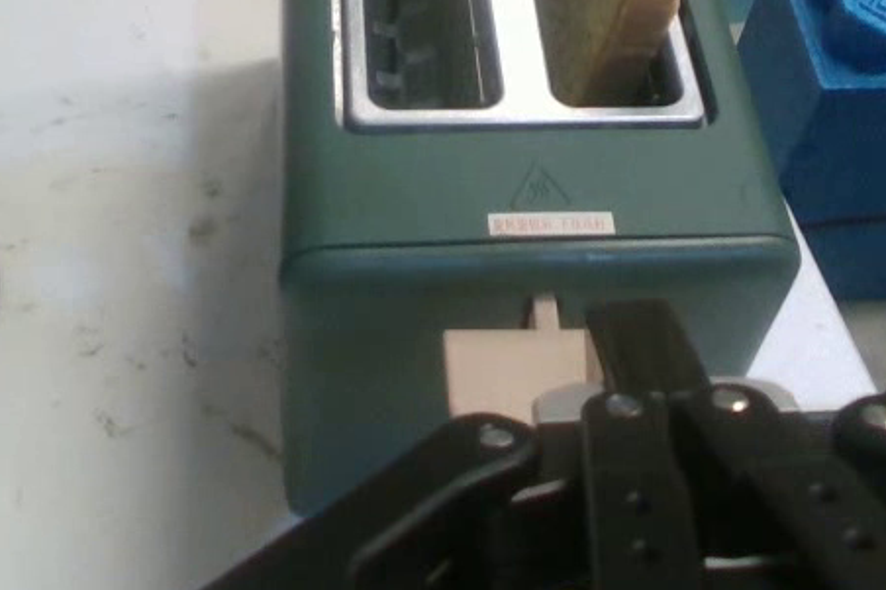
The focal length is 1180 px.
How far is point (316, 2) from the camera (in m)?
0.333
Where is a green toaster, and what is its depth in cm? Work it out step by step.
Position in the image: (449, 193)
Opposite edges: (285, 126), (755, 126)
Size in the image = 755 - 285 = 470 px
Actual size: about 12.3 cm
Distance = focal length * actual size / size in the image = 1180 * 12.3 / 470 = 30.9 cm
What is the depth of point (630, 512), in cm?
11.2
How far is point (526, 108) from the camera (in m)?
0.309
